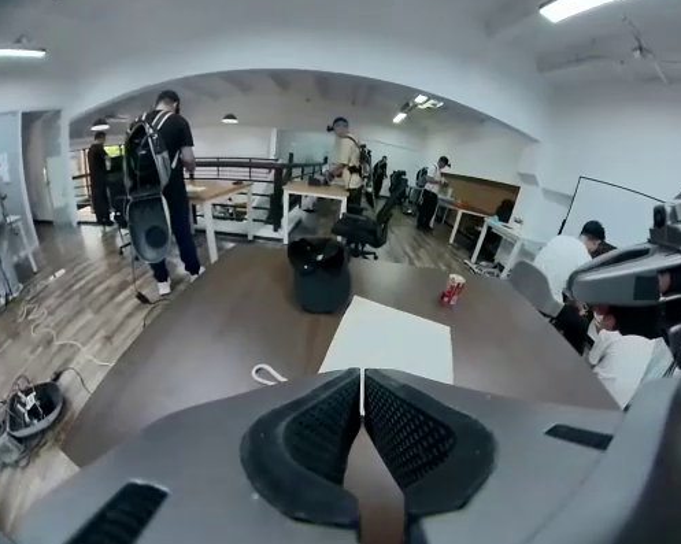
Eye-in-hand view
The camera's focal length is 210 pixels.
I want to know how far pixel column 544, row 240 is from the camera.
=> About 2.11m.
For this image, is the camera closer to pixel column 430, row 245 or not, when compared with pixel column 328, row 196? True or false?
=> False.
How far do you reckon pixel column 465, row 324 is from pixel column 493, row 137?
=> About 4.79m.
